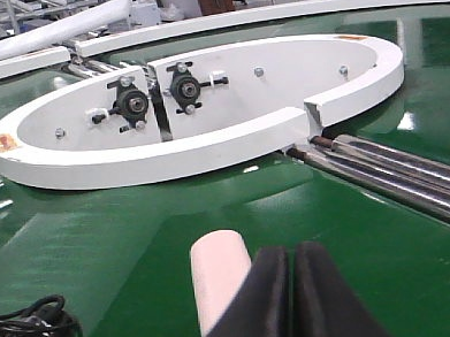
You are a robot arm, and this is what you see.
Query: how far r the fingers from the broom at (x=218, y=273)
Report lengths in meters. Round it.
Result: 0.24 meters
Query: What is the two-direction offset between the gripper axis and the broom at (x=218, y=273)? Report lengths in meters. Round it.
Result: left: 0.04 meters, down: 0.13 meters
